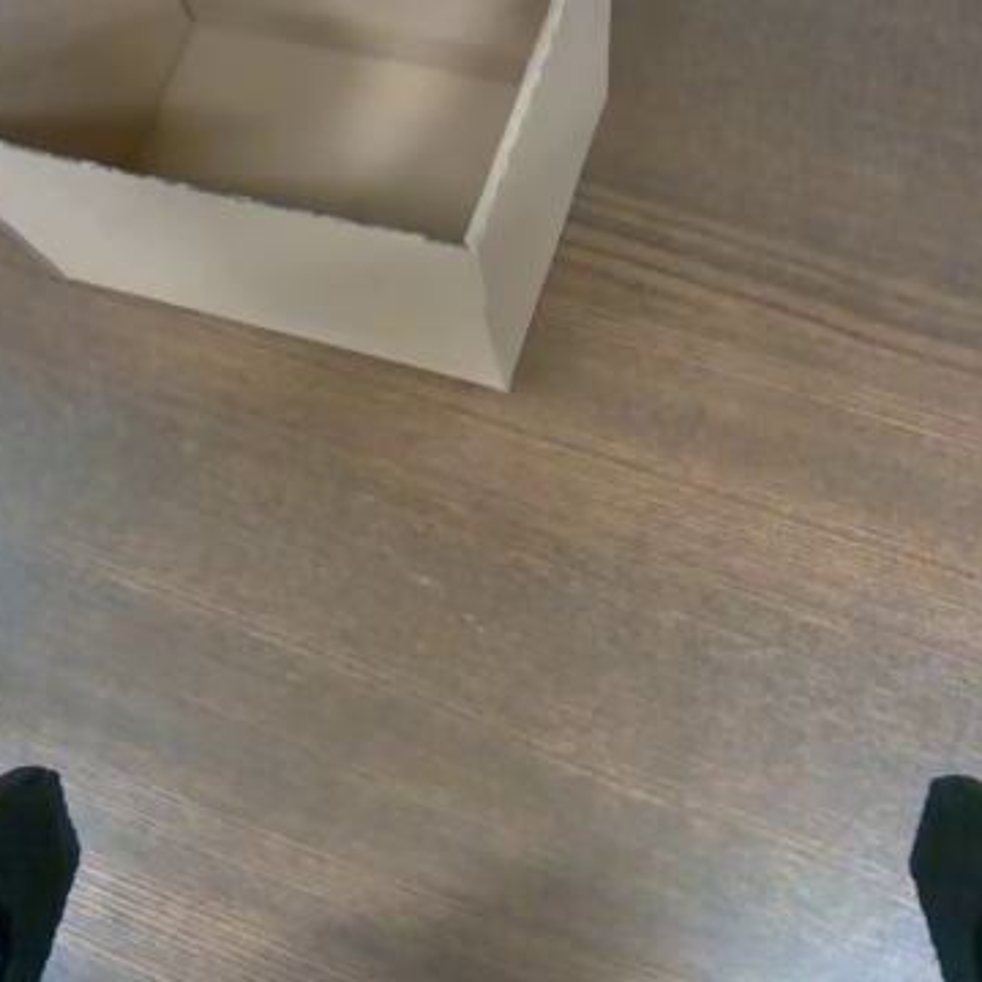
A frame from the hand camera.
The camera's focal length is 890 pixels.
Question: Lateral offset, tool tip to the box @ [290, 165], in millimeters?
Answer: Estimate: 88 millimeters left.

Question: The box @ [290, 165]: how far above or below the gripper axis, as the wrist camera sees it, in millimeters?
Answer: Should be 41 millimeters up.

